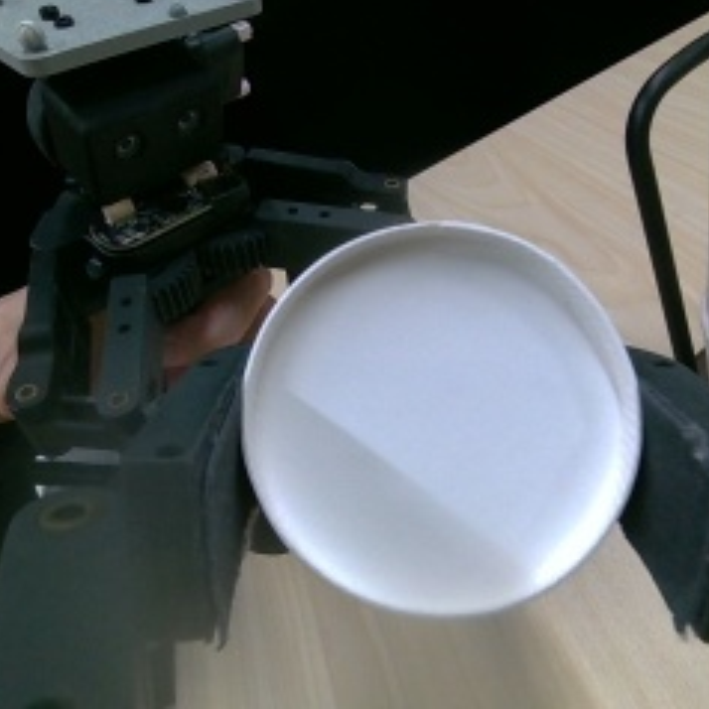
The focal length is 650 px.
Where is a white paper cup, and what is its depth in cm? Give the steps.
Position in the image: (439, 412)
Edges: (440, 221), (440, 615)
Size in pixels = 615 − 221 = 394 px
Real size ≈ 4.8 cm
Depth = focal length × real size / size in pixels = 650 × 4.8 / 394 = 7.9 cm
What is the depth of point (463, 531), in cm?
7.9
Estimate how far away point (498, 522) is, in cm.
7.9
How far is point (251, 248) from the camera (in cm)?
19.2
